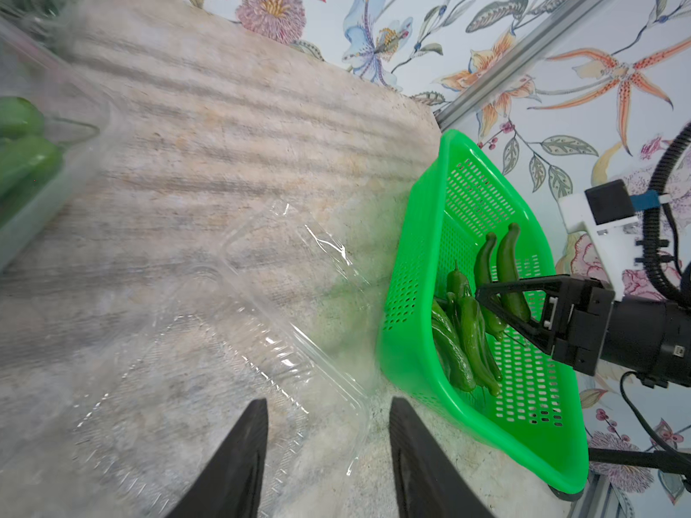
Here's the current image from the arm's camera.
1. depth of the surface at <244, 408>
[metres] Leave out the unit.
0.221
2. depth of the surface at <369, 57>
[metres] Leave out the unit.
0.483
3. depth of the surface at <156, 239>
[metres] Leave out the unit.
0.221
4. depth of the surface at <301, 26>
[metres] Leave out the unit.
0.394
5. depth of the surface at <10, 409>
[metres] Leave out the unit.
0.149
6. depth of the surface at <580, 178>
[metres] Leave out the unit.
0.552
